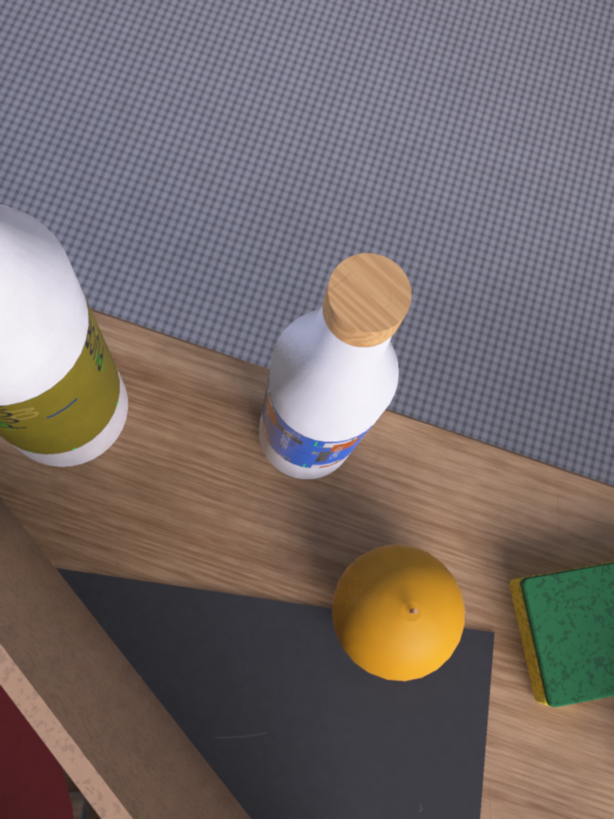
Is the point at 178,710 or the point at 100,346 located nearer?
the point at 100,346

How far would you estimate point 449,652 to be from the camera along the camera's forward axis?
0.430 metres

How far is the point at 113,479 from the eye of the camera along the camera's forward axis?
489mm

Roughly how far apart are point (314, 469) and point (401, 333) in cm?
76.7

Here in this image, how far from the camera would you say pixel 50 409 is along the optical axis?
37.0 cm

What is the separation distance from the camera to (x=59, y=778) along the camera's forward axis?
33.0 cm

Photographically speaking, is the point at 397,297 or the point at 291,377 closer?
the point at 397,297

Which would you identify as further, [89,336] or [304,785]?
[304,785]

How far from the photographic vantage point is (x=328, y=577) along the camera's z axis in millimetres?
487

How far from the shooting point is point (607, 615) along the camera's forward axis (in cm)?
47.2

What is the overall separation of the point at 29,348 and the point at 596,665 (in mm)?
359

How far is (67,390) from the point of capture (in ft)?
1.195

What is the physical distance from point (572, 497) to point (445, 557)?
0.304ft

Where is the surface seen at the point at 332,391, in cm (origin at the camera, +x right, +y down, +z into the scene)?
(1.1, -0.8, 34.1)

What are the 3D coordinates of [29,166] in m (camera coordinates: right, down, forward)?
(-0.418, -0.366, 1.213)

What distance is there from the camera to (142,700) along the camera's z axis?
1.352 feet

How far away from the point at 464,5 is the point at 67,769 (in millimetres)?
1411
